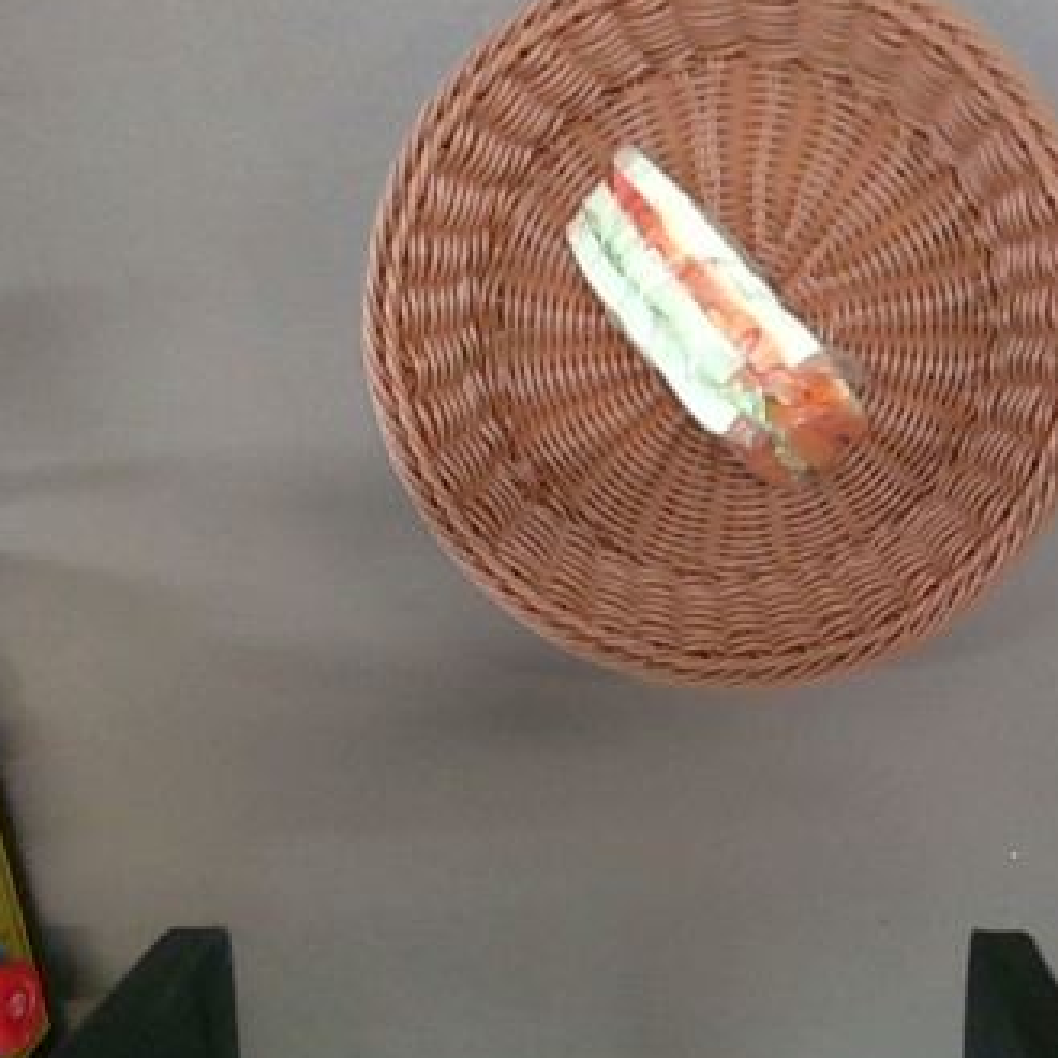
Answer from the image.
To put the sandwich dead centre, is aiming the camera a bit more to the right the correct fix?
Answer:
yes
Does the sandwich appear somewhere other than left of the photo's centre?
Answer:
yes
